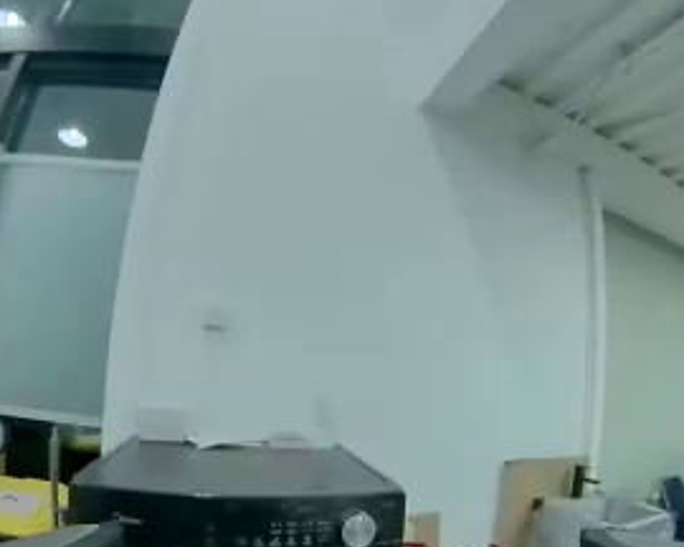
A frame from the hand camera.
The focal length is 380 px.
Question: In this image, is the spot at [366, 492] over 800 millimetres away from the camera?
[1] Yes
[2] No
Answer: 2

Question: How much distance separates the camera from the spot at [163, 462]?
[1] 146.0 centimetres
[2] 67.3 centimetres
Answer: 2

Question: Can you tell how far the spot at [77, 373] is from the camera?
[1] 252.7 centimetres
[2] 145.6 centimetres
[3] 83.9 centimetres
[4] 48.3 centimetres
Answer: 2

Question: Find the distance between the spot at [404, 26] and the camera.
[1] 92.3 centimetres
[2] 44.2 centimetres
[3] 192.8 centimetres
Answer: 3

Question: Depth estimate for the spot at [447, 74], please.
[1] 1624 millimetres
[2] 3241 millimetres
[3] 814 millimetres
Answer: 1

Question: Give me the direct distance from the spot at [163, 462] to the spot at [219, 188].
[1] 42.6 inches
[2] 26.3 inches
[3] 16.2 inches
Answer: 1

